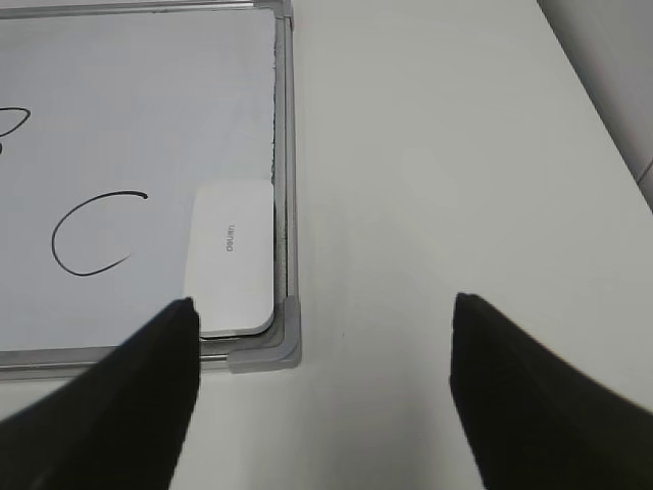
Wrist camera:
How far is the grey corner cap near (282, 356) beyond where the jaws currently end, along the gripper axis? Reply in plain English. In the gripper's forward direction, the gap from the tips to the grey corner cap near (282, 356) measures 6.7 inches.
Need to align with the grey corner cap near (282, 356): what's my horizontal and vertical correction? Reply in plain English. To aim the arm at the grey corner cap near (282, 356), jog it 1.0 inches to the left and 5.7 inches down.
